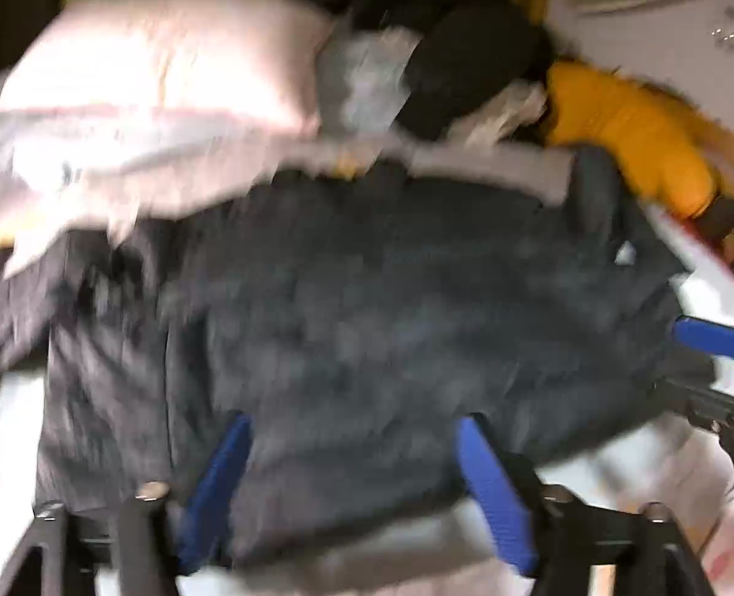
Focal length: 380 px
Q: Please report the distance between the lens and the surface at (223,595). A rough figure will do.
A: About 0.13 m
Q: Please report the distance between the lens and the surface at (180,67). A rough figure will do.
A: About 0.51 m
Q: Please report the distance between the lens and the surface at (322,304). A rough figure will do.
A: About 0.29 m
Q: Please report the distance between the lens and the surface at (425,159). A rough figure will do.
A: About 0.58 m
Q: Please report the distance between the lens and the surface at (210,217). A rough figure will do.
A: About 0.38 m
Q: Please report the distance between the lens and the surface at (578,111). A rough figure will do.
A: About 0.77 m
